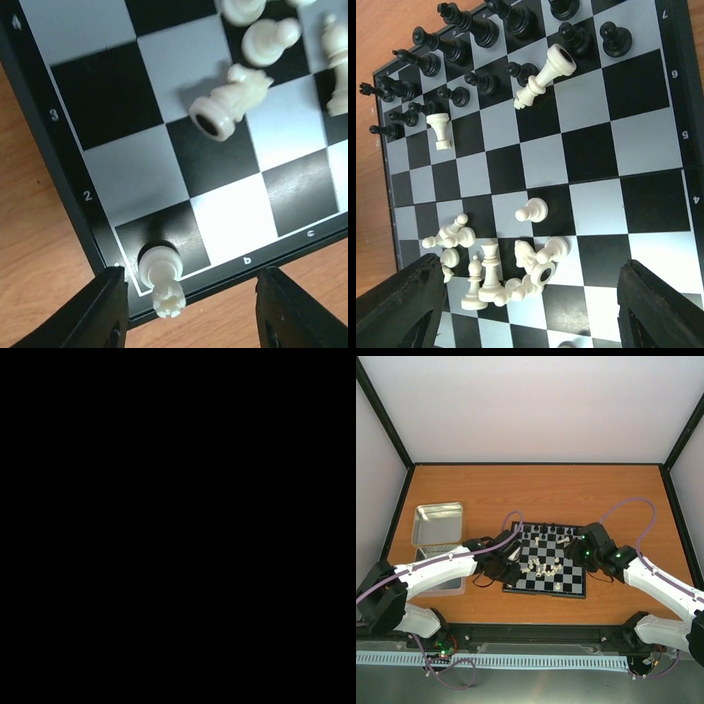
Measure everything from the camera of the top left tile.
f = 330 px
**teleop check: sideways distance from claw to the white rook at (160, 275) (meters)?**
0.012m to the left

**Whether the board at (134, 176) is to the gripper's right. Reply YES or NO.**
NO

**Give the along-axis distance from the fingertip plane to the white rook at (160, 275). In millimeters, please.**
Approx. 22mm

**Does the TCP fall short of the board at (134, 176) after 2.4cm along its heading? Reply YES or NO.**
YES

